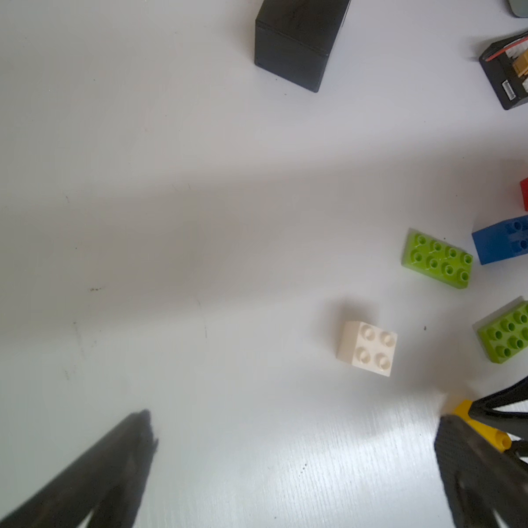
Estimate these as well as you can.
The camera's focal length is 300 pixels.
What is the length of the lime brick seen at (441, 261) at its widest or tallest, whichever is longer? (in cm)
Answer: 6.3
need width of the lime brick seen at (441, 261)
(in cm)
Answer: 3.4
